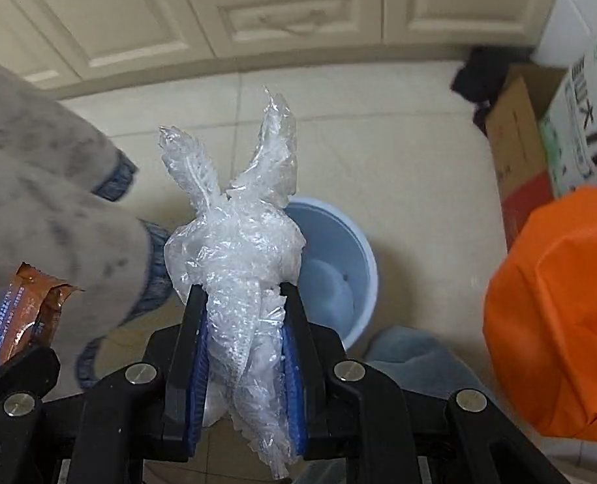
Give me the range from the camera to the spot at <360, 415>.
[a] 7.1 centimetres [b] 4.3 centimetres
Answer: a
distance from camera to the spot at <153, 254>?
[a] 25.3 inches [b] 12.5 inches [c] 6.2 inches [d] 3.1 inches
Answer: b
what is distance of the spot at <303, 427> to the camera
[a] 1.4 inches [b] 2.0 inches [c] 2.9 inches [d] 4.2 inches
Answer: c
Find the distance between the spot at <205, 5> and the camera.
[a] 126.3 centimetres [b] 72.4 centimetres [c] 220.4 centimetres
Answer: b
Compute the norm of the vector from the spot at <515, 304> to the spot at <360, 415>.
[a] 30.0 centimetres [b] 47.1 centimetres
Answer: b
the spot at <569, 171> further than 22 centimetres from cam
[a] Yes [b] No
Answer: a
